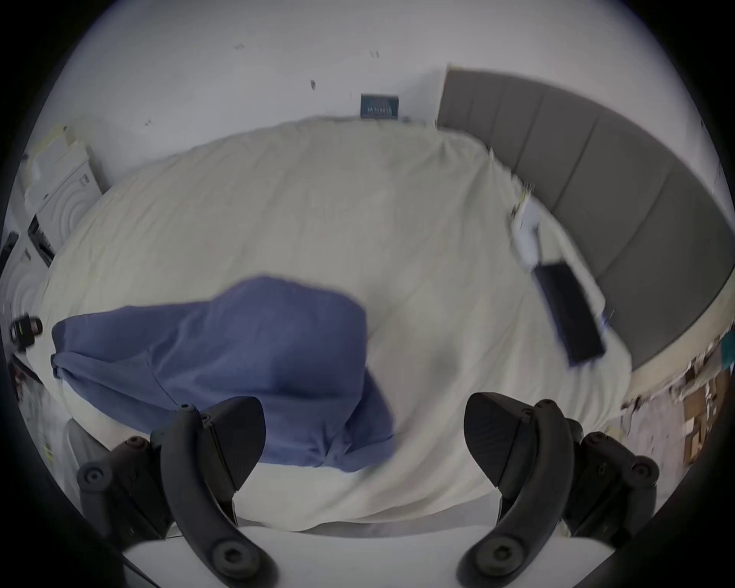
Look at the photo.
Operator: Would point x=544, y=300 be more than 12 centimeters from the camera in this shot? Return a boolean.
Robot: true
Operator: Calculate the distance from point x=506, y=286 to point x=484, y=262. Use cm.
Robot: around 4.5 centimeters
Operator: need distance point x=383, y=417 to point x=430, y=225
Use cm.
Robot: around 25.5 centimeters
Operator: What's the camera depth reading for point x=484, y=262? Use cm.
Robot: around 26.8 centimeters
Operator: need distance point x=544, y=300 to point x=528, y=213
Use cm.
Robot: around 14.8 centimeters
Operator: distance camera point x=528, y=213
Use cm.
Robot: around 27.9 centimeters
